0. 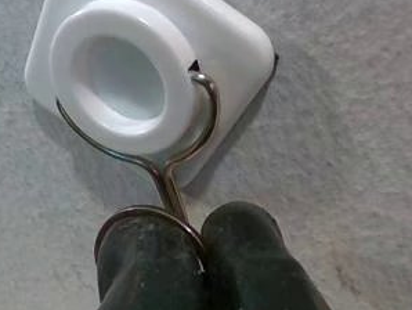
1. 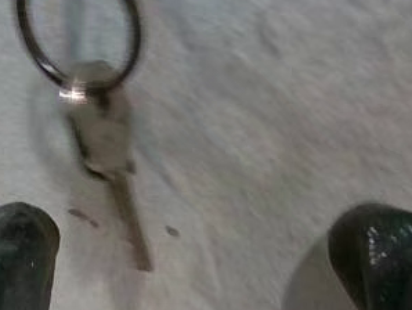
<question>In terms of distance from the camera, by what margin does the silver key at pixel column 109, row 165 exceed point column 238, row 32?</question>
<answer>about 2.9 cm</answer>
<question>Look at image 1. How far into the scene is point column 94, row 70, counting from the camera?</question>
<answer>about 11.3 cm</answer>
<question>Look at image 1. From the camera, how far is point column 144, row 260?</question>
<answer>about 13.9 cm</answer>
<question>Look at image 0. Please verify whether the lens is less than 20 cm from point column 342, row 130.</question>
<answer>yes</answer>
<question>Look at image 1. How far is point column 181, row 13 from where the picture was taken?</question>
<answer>about 10.0 cm</answer>
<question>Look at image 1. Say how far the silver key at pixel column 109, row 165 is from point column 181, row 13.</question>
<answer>about 4.2 cm</answer>
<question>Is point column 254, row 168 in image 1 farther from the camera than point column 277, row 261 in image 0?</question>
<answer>yes</answer>
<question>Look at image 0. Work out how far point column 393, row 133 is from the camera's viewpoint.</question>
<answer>about 9.4 cm</answer>
